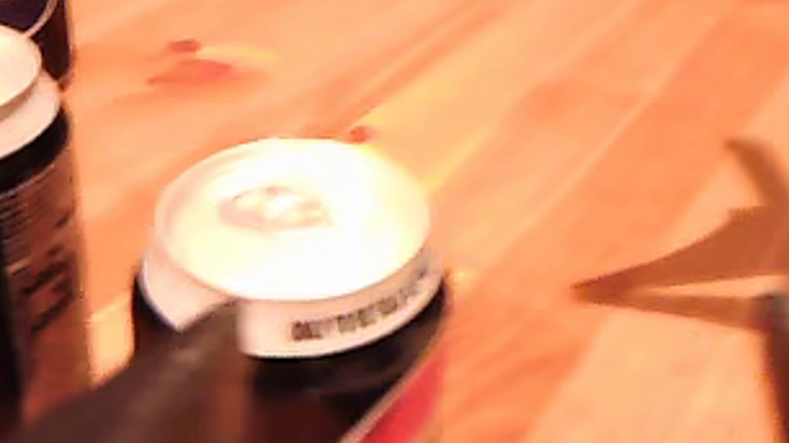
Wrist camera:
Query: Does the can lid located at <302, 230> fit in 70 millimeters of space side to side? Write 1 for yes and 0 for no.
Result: 1
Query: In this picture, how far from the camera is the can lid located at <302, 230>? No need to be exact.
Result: 233 millimeters.
